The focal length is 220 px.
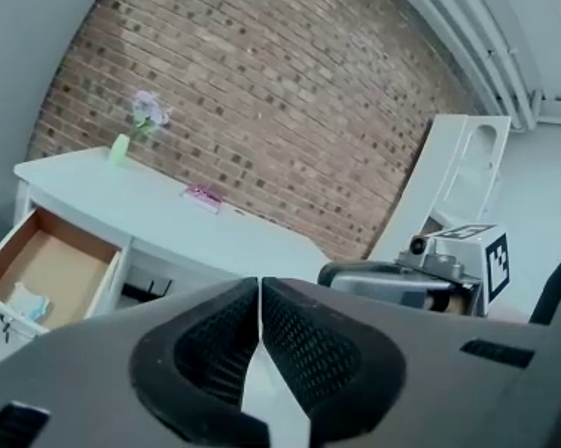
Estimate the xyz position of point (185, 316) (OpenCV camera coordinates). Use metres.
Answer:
(-0.031, 0.032, 0.073)

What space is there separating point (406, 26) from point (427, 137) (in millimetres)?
872

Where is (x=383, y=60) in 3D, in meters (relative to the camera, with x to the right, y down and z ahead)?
(0.729, -1.059, 1.193)

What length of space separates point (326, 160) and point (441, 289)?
1241mm

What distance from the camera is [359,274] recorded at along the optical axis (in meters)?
0.179

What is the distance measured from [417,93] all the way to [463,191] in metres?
0.805

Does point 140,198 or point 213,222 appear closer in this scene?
point 140,198

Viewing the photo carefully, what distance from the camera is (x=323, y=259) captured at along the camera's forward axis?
1194mm

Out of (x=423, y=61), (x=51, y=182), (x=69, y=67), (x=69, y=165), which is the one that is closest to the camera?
(x=51, y=182)

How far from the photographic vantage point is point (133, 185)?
2.421ft

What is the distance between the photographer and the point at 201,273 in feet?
2.103

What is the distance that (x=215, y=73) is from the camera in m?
0.920

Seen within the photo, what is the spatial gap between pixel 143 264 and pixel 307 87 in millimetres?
1355

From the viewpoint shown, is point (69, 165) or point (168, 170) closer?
point (69, 165)

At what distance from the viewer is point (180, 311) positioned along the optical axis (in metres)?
0.075

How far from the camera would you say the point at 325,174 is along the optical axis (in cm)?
136.2

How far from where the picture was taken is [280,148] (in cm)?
119.7

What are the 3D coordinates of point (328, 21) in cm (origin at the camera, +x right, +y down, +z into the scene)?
(31.7, -116.9, 97.9)

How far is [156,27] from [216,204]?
94.5cm

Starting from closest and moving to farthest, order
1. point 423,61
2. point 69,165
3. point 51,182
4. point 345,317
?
point 345,317, point 51,182, point 69,165, point 423,61

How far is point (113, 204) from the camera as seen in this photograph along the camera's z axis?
558 mm

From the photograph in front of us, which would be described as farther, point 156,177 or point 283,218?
point 283,218

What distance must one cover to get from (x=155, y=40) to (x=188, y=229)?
944mm
